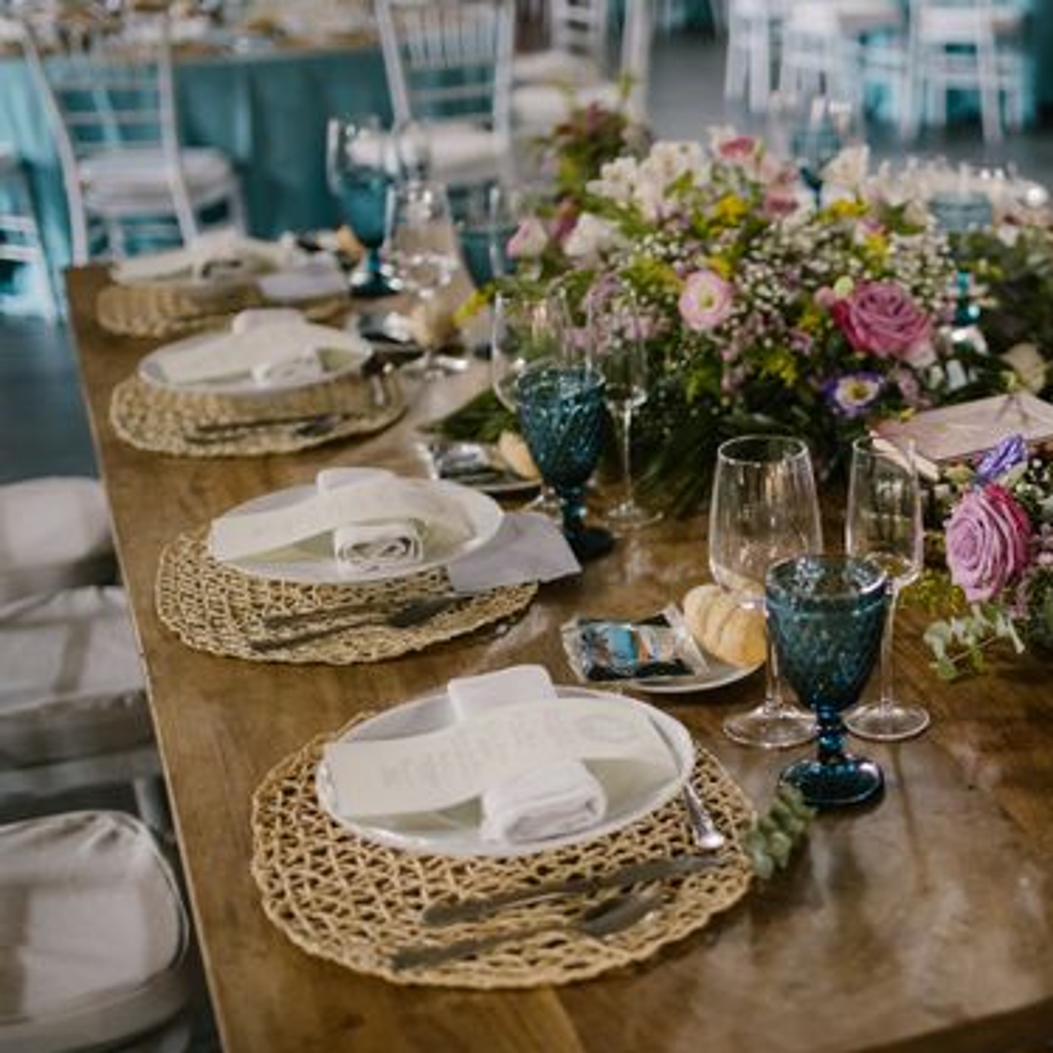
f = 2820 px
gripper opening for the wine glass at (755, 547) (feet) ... 0.3
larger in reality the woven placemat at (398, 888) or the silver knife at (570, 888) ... woven placemat
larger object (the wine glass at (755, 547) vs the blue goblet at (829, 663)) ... wine glass
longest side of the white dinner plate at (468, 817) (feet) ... 0.8
